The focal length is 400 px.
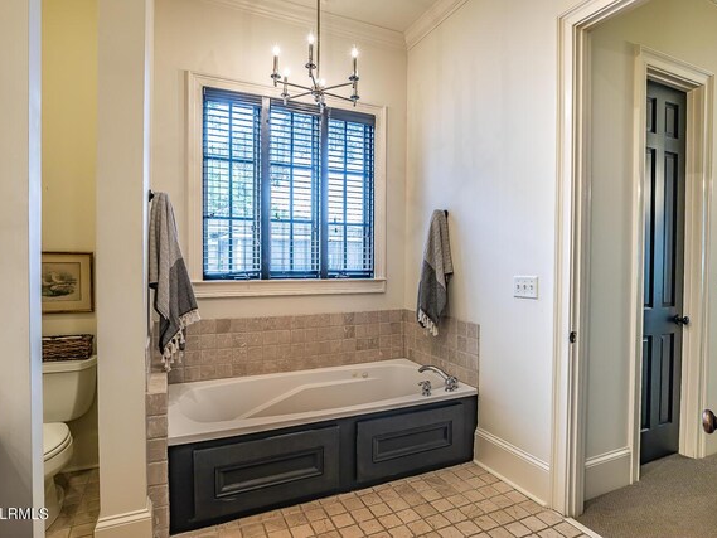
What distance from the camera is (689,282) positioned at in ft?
8.53

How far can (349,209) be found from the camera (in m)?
3.23

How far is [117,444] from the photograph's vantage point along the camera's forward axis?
65.3 inches

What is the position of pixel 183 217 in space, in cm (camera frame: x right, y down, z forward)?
(-118, -35, 265)

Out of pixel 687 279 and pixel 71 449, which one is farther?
pixel 687 279

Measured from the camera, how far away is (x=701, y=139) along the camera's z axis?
2575 mm

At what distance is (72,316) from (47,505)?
999mm

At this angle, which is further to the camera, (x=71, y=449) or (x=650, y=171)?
(x=650, y=171)

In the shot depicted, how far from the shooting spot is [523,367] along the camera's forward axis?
2.26 metres

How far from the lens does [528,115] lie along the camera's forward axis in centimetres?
221

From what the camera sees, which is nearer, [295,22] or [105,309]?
[105,309]

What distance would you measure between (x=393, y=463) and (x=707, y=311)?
7.29 ft

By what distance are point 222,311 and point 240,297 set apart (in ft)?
0.50

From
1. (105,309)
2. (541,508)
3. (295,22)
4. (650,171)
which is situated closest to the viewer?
(105,309)

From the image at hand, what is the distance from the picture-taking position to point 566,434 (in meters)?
2.02

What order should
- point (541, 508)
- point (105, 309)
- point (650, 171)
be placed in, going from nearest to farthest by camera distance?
point (105, 309) < point (541, 508) < point (650, 171)

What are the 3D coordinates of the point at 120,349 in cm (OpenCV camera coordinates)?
(-101, 34, 166)

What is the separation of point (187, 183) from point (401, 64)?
2007mm

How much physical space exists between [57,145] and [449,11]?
2689mm

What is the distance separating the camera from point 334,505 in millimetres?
2072

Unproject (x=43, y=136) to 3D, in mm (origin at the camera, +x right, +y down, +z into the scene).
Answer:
(-1806, -758, 2237)

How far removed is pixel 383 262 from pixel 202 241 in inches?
56.3

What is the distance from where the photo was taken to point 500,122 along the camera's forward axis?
240cm
